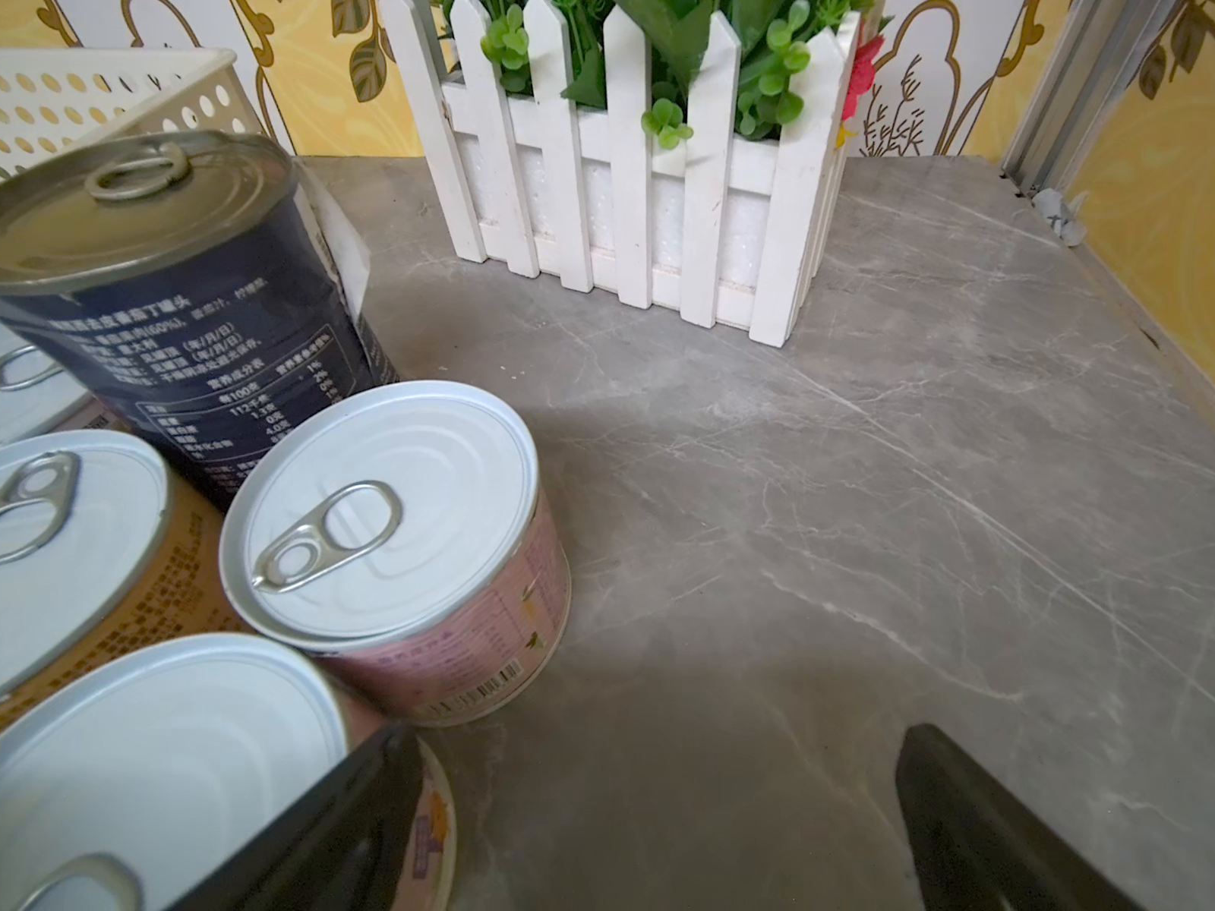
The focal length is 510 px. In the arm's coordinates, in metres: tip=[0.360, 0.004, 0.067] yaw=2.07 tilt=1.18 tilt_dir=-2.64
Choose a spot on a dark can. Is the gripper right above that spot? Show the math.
Dark can: at (149, 257)
Going straight down, the gripper lands at: (650, 813)
Gap right in the image ≈ -0.110 m
Gap up in the image ≈ 0.078 m
Image right, in the arm's axes = (cos(yaw), sin(yaw)) = (cos(2.07), sin(2.07)) = (-0.479, 0.878)
Image up, in the arm's axes = (-sin(yaw), cos(yaw)) = (-0.878, -0.479)
Move = gap right * image right + gap up * image up = -0.110 * (-0.479, 0.878) + 0.078 * (-0.878, -0.479) = (-0.016, -0.134) m
Target = tip + move = (0.360, 0.004) + (-0.016, -0.134) = (0.344, -0.130) m
Distance to move = sqrt((-0.016)^2 + (-0.134)^2) = 0.135 m
Lined up (within 0.02 m)? 0.135 >= 0.02, so no
